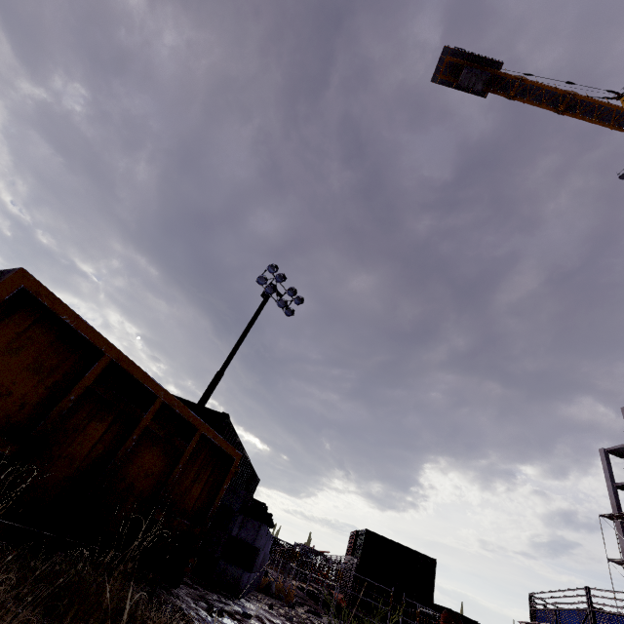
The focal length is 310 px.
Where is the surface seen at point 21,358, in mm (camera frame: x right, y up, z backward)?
(-2331, -372, -2508)

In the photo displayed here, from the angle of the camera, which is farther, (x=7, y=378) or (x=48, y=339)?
(x=48, y=339)

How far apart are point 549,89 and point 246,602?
4920 cm

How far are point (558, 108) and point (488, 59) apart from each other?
31.2ft

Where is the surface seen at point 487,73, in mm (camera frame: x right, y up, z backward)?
(18967, 25835, -33812)

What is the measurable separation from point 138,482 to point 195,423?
82 centimetres

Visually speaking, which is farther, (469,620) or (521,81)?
(521,81)

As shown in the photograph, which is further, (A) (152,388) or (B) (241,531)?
(B) (241,531)

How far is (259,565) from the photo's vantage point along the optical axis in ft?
22.6

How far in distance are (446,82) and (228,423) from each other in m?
45.2

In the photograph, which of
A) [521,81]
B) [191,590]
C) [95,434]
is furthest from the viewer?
[521,81]

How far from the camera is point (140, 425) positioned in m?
3.33

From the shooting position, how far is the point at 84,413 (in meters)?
2.91

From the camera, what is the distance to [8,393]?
244cm

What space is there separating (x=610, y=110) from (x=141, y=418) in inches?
1976

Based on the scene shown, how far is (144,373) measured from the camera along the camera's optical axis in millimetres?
3352

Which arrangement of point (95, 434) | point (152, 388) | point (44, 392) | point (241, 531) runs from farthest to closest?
point (241, 531) > point (152, 388) > point (95, 434) > point (44, 392)

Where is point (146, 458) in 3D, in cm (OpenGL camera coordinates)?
(-183, -163, -346)

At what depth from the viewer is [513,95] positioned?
3484cm

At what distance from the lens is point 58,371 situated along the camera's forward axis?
272cm

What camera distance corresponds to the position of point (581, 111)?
34188mm

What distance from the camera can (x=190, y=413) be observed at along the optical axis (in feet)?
12.8

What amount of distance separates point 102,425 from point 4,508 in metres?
0.83
